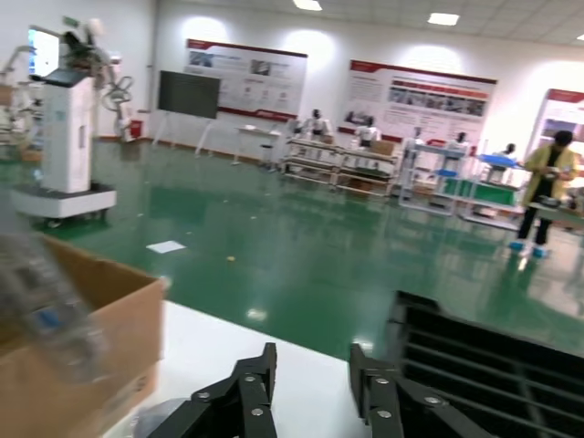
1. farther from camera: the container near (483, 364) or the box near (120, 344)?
My answer is the container.
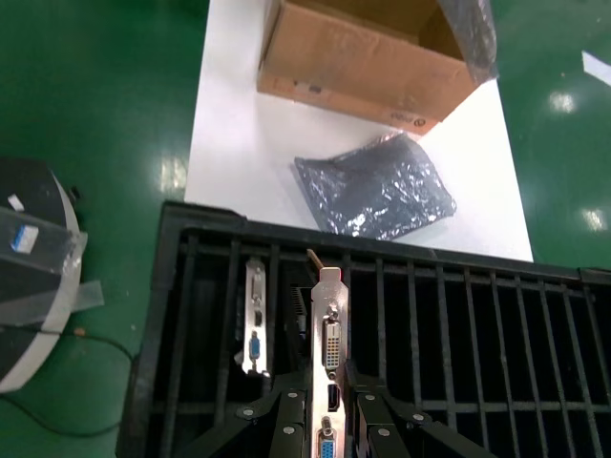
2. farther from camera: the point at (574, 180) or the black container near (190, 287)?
My answer is the point at (574, 180).
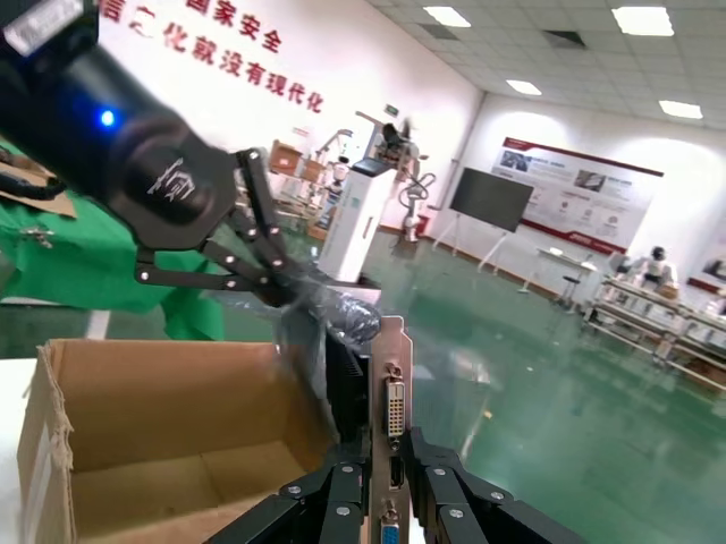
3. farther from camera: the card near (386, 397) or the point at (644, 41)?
My answer is the point at (644, 41).
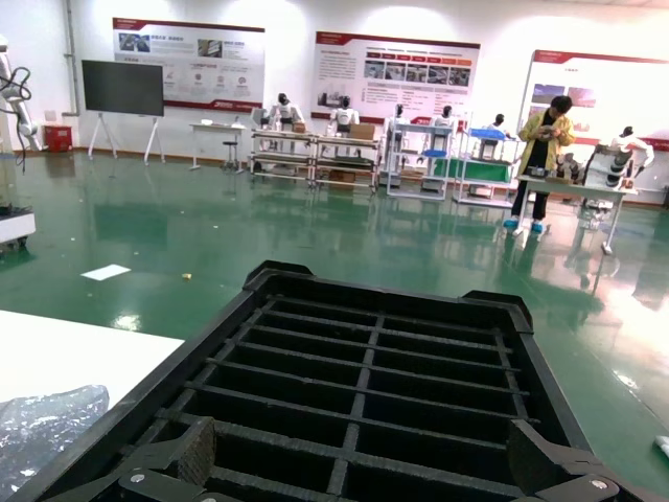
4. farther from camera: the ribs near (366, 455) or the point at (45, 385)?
My answer is the point at (45, 385).
